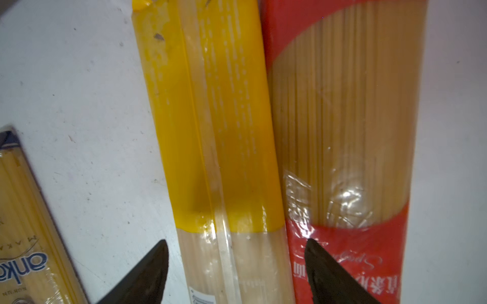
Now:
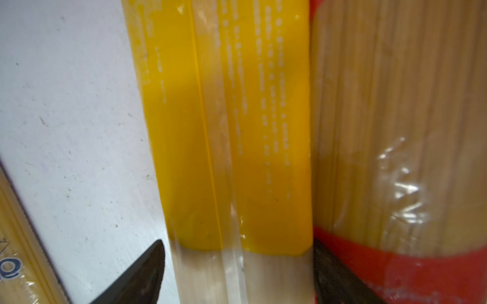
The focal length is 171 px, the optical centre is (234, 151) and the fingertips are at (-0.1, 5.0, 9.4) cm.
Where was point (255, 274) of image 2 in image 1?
[241, 250]
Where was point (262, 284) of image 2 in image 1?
[246, 257]
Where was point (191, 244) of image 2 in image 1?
[193, 229]
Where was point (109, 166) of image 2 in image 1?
[124, 173]
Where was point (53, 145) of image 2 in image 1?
[78, 157]
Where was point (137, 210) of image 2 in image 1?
[146, 209]
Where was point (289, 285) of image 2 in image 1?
[266, 256]
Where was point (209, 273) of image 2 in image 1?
[207, 251]
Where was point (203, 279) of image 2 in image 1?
[203, 256]
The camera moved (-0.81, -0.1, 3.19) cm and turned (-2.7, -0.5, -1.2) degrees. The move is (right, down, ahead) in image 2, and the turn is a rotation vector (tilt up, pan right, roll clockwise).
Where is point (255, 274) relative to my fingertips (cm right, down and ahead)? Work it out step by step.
Same point in image 1: (241, 250)
Lens distortion: small
With the camera's turn undone = (241, 250) rotated by (2.7, 0.5, 1.2) degrees = (240, 240)
Parallax in y = 240 − 274 = -34 px
Pixels from centre = 240 − 151 = 89 px
Depth = (focal length × move down − pixels from centre × move ahead) ÷ parallax = (171 × (-0.1) − 89 × 3.19) ÷ (-34) = (-17.1 − 283.91) ÷ (-34) = -301.01 ÷ (-34) = 8.9 cm
Right of the camera ≈ 1.1 cm
Down from the camera ≈ 6.0 cm
Offset = (right, down, depth) − fingertips = (1.1, 6.0, 8.9) − (-0.1, 5.0, 9.4) = (1.2, 1.0, -0.5) cm
Is that point where the fingertips would close? yes
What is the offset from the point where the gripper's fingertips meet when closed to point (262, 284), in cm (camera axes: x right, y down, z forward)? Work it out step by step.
Same point in image 1: (246, 257)
Lens distortion: small
With the camera's turn undone = (246, 257) rotated by (2.7, 0.5, 1.2) degrees = (245, 246)
Parallax in y = 246 − 284 = -38 px
Pixels from centre = 246 − 151 = 95 px
Depth = (focal length × move down − pixels from centre × move ahead) ÷ parallax = (171 × (-0.1) − 95 × 3.19) ÷ (-38) = (-17.1 − 303.05) ÷ (-38) = -320.15 ÷ (-38) = 8.4 cm
Right of the camera ≈ 1.4 cm
Down from the camera ≈ 6.2 cm
Offset = (right, down, depth) − fingertips = (1.4, 6.2, 8.4) − (-0.1, 5.0, 9.4) = (1.5, 1.2, -1.0) cm
Is that point where the fingertips would close? yes
